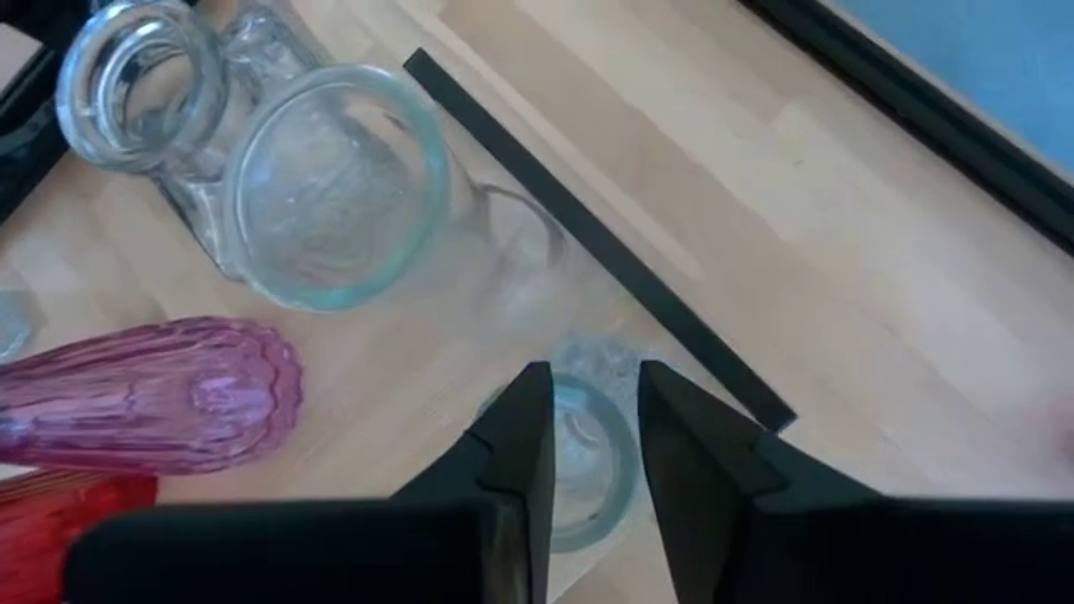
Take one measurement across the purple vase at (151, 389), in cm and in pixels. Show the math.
True span ≈ 5.6 cm
Edges: (151, 326), (151, 472)
Span in the image = 472 − 326 = 146 px
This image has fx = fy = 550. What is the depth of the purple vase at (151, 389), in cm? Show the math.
Distance from the camera = focal length × true span / span in the image = 550 × 5.6 / 146 = 21.1 cm
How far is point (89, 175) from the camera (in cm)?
50.0
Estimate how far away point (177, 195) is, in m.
0.163
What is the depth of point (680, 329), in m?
0.192
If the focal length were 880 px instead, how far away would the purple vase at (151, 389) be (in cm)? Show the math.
Distance from the camera = focal length × true span / span in the image = 880 × 5.6 / 146 = 33.8 cm
